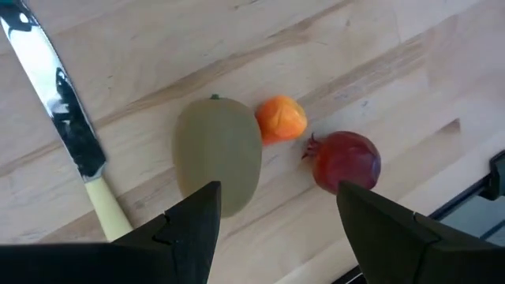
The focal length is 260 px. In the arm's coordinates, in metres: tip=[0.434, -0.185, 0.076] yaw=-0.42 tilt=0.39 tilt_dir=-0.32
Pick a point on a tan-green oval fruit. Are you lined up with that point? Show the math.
Tan-green oval fruit: pixel (216, 142)
Going straight down, the gripper lands at: (250, 163)
Offset right in the image ≈ -0.018 m
Offset up in the image ≈ 0.014 m
Image right, in the arm's axes = (cos(yaw), sin(yaw)) = (cos(-0.42), sin(-0.42)) = (0.913, -0.408)
Image up, in the arm's axes = (-sin(yaw), cos(yaw)) = (0.408, 0.913)
Move = offset right · image right + offset up · image up = -0.018 · (0.913, -0.408) + 0.014 · (0.408, 0.913) = (-0.011, 0.020) m
Target = tip + move = (0.434, -0.185) + (-0.011, 0.020) = (0.423, -0.165) m
Length of the move = √((-0.011)² + 0.020²) = 0.023 m
Lined up (within 0.02 m)? 0.023 ≥ 0.02, so no
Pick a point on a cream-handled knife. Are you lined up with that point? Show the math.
Cream-handled knife: pixel (37, 56)
Going straight down, the gripper lands at: (250, 163)
Offset right in the image ≈ -0.097 m
Offset up in the image ≈ 0.056 m
Image right, in the arm's axes = (cos(yaw), sin(yaw)) = (cos(-0.42), sin(-0.42)) = (0.913, -0.408)
Image up, in the arm's axes = (-sin(yaw), cos(yaw)) = (0.408, 0.913)
Move = offset right · image right + offset up · image up = -0.097 · (0.913, -0.408) + 0.056 · (0.408, 0.913) = (-0.066, 0.091) m
Target = tip + move = (0.434, -0.185) + (-0.066, 0.091) = (0.368, -0.094) m
Length of the move = √((-0.066)² + 0.091²) = 0.112 m
Lined up (within 0.02 m)? 0.112 ≥ 0.02, so no
